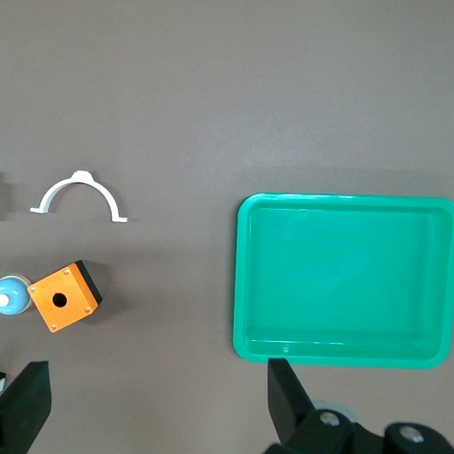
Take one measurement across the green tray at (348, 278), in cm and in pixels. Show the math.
Physical span ≈ 25.8 cm
Edge pixels: (344, 364), (350, 197)
Span in the image = √((350 - 344)² + (364 - 197)²) = 167 px
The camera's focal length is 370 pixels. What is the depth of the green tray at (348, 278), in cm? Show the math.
Distance = focal length · physical span / span in the image = 370 · 25.8 / 167 = 57.2 cm
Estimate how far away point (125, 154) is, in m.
0.578
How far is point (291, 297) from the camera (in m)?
0.590
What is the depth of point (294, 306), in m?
0.591
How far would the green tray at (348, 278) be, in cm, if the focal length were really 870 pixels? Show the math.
Distance = focal length · physical span / span in the image = 870 · 25.8 / 167 = 134.4 cm
